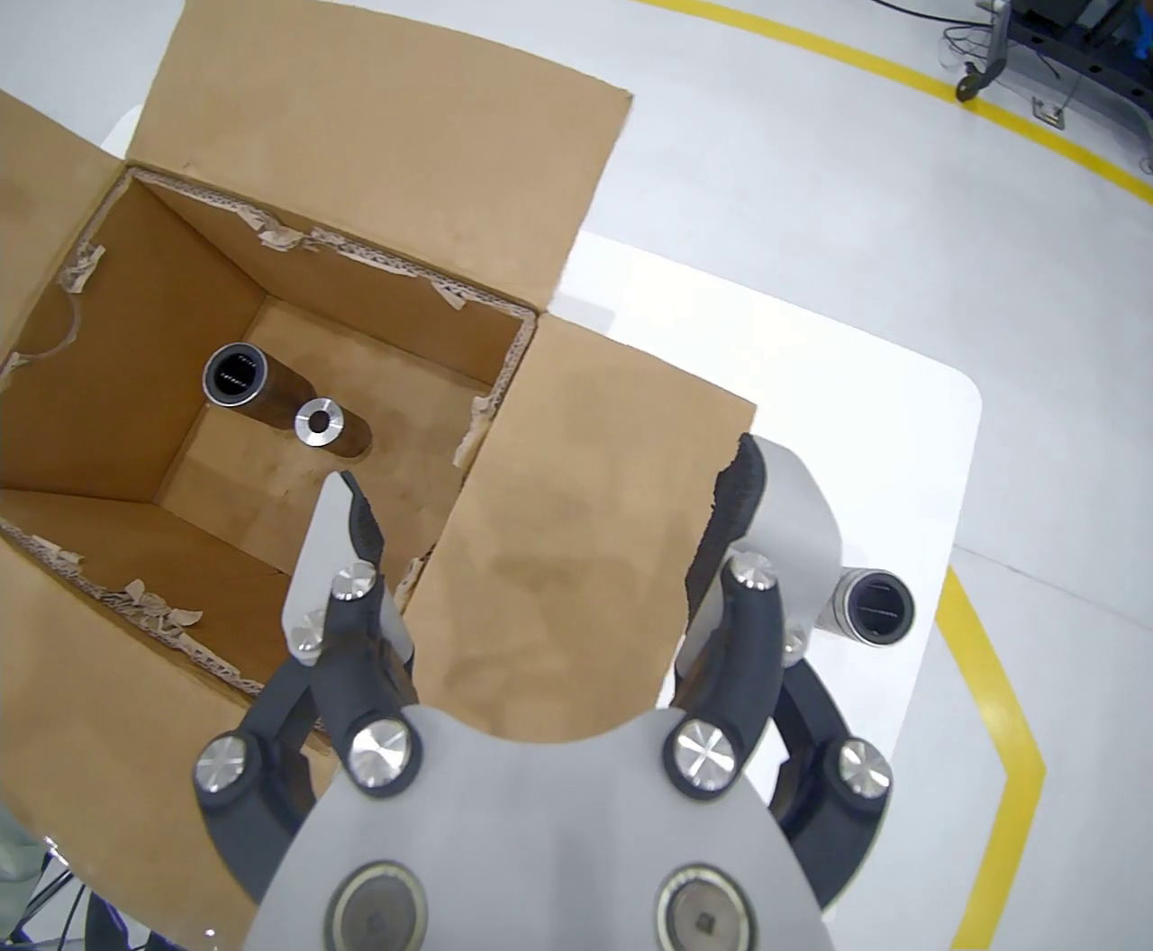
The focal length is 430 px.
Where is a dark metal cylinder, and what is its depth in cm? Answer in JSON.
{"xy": [246, 381], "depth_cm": 34.0}
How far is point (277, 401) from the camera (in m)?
0.333
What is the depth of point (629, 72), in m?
1.242
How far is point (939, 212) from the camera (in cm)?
110.3
